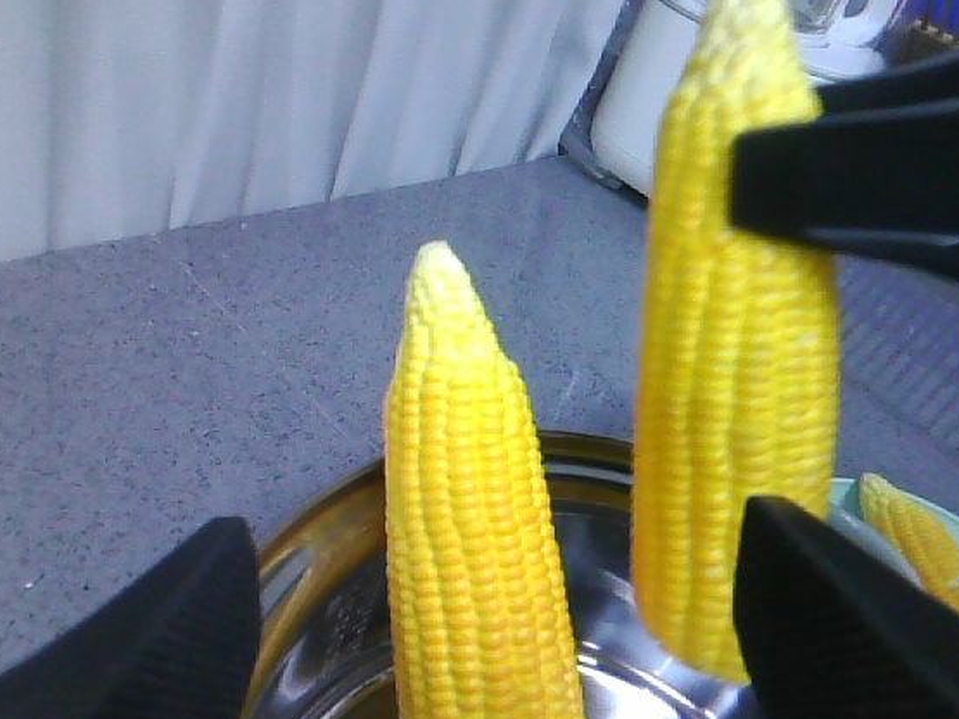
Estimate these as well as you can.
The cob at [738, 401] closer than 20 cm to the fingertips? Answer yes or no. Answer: Yes.
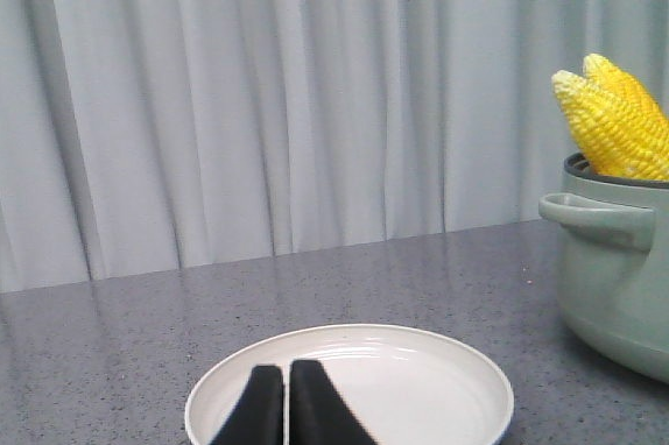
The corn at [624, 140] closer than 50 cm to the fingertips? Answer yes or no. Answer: Yes.
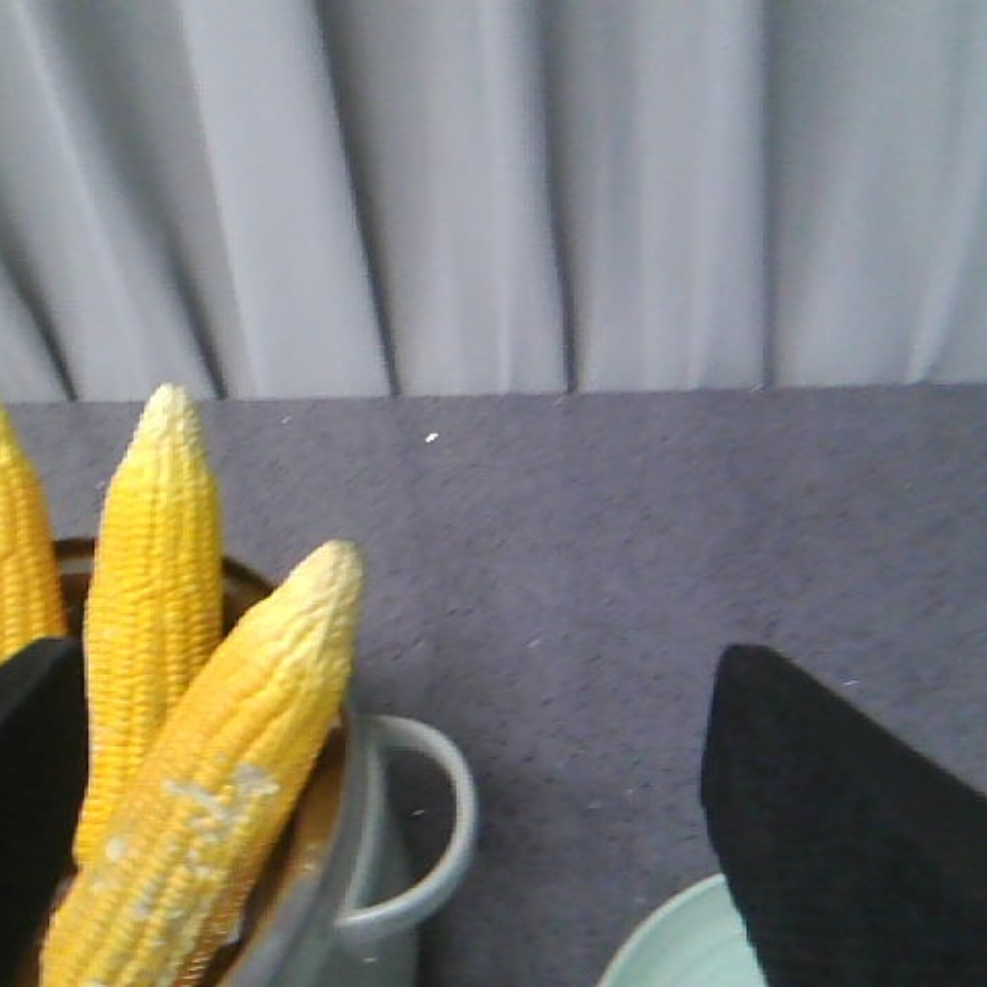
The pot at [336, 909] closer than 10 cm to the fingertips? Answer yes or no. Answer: No.
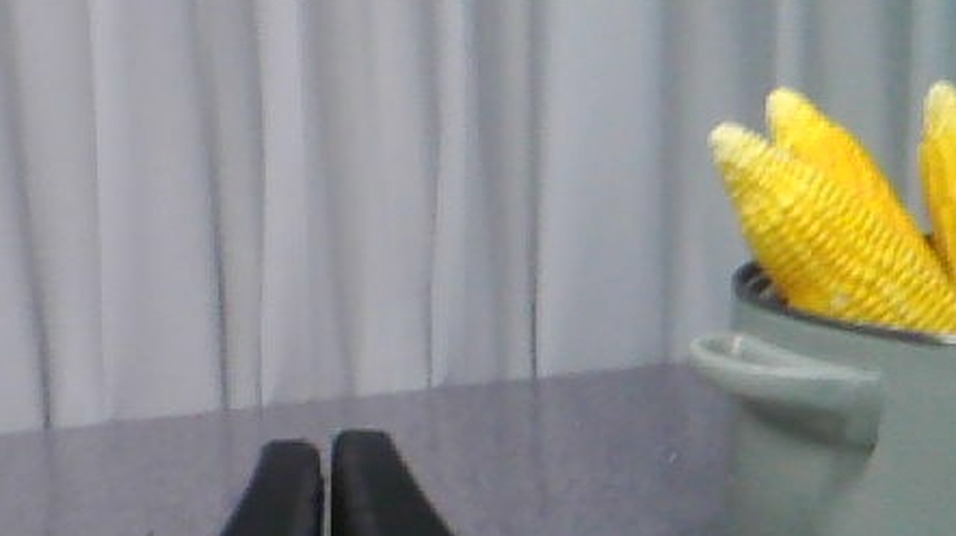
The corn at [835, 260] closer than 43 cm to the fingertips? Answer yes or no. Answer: Yes.
